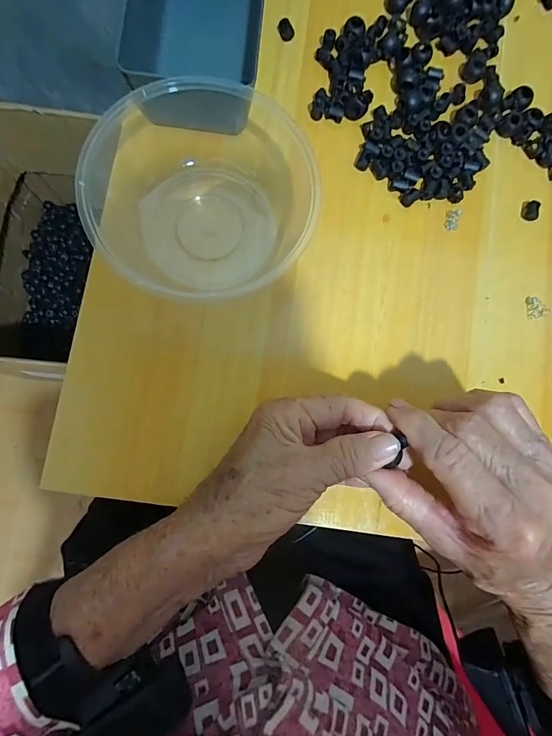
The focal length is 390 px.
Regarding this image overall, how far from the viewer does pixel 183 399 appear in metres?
0.271

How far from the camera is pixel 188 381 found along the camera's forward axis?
10.79 inches

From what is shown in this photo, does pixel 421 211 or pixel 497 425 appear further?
pixel 421 211

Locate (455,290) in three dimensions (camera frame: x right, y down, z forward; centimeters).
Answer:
(13.8, -5.9, 29.6)

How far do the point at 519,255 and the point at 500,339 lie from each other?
0.070 meters

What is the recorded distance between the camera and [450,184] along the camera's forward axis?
30.2 centimetres

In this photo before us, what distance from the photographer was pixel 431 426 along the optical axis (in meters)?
0.205

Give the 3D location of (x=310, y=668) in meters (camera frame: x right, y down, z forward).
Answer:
(0.024, 0.204, 0.261)

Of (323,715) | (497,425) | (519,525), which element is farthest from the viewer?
(323,715)

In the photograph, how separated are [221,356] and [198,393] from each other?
1.21 inches

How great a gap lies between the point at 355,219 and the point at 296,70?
5.42 inches

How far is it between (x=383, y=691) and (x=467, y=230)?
1.130 ft

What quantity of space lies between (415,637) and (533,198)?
1.224 feet

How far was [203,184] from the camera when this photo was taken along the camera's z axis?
11.52 inches

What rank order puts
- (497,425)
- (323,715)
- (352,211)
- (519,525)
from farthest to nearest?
1. (352,211)
2. (323,715)
3. (497,425)
4. (519,525)

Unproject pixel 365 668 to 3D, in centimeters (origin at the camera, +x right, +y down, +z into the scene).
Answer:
(6.5, 21.8, 28.0)

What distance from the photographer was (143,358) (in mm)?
274

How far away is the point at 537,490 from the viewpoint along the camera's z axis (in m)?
0.183

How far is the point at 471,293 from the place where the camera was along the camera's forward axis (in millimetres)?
297

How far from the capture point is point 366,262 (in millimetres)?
296

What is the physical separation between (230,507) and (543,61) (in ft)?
1.450

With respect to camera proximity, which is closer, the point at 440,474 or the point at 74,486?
the point at 440,474

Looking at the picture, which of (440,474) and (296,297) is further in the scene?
(296,297)
